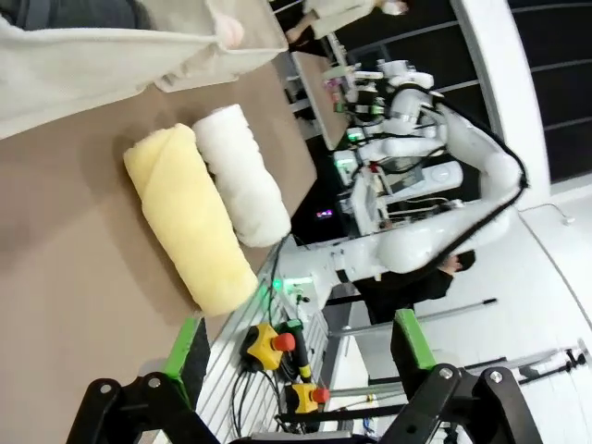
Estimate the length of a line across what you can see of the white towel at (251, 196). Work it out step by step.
True span ≈ 21.2 cm
Edge pixels: (214, 111), (272, 244)
Span in pixels = sqrt((272 - 214)^2 + (244 - 111)^2) = 145 px
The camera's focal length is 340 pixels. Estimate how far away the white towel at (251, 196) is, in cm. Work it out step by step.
Distance from the camera = focal length * true span / span in pixels = 340 * 21.2 / 145 = 49.7 cm
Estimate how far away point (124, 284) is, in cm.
30.4
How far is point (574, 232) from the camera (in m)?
2.979
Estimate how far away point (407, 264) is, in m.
0.773
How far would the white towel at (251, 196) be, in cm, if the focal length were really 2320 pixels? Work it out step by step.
Distance from the camera = focal length * true span / span in pixels = 2320 * 21.2 / 145 = 339.2 cm
